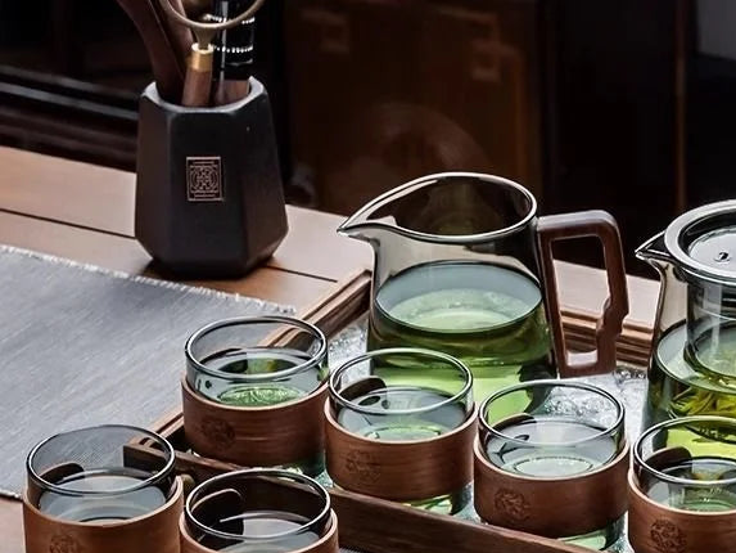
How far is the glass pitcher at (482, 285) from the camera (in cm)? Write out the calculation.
Edges: (338, 231), (620, 233)
True size ≈ 14.0 cm
Size in the image = √((620 - 338)² + (233 - 231)²) = 282 px
Focal length ≈ 4390 px
Distance from the camera = focal length · true size / size in the image = 4390 · 14.0 / 282 = 217.9 cm
